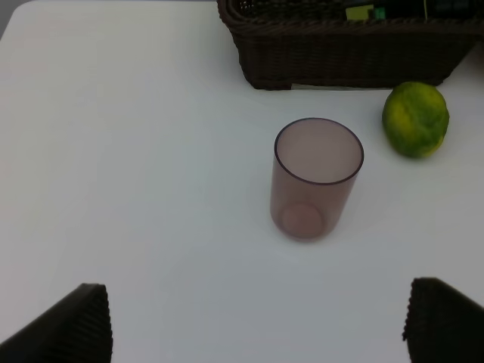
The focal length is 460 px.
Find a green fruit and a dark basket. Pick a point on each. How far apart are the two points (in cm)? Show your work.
Green fruit: at (415, 120), depth ~ 43.0 cm
Dark basket: at (348, 57), depth ~ 48.1 cm
Difference in the image plane ~ 8.9 cm
Depth difference = 48.1 - 43.0 = 5.1 cm
Total distance = sqrt(difference in the image plane**2 + depth difference**2) = sqrt(8.9**2 + 5.1**2) = 10.3 cm
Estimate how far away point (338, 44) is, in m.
0.463
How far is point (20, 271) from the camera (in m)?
0.383
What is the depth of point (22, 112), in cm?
49.9
